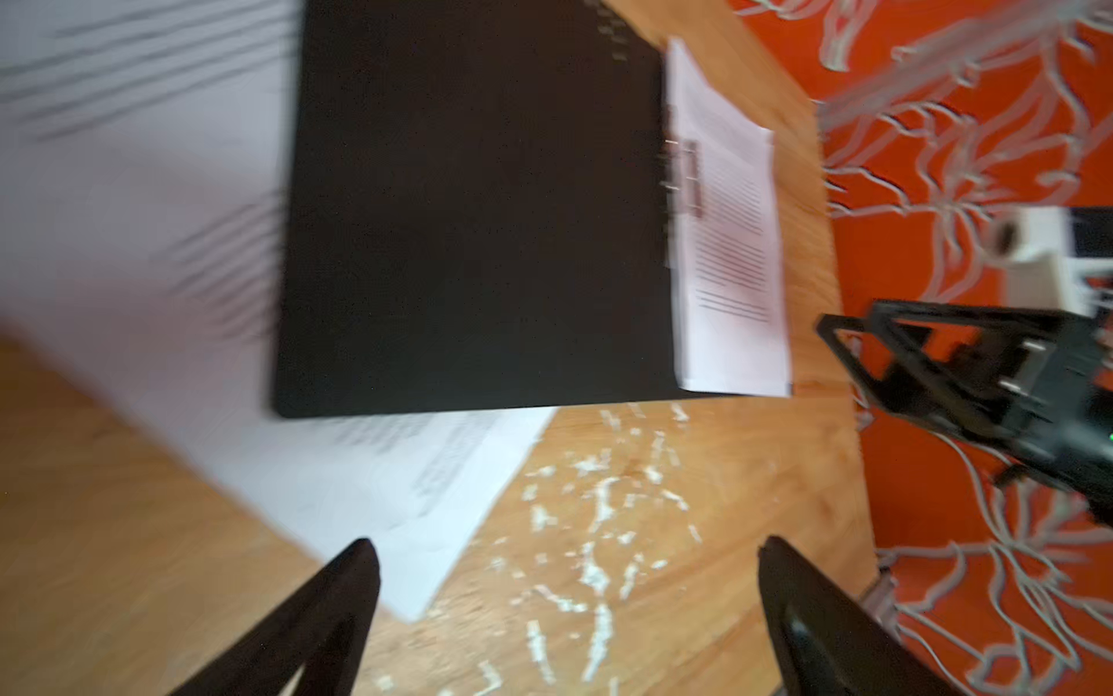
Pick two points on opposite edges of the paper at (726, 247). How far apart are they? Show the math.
True size ≈ 31.1 cm
Edges: (717, 92), (735, 392)
Size in the image = √((735 - 717)² + (392 - 92)²) = 301 px
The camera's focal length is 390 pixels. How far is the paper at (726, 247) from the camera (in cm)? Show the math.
Depth = focal length × true size / size in the image = 390 × 31.1 / 301 = 40.3 cm
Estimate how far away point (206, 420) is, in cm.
14.3
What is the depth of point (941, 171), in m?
0.598
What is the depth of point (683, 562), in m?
0.299
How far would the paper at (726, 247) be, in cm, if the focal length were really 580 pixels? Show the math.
Depth = focal length × true size / size in the image = 580 × 31.1 / 301 = 59.9 cm
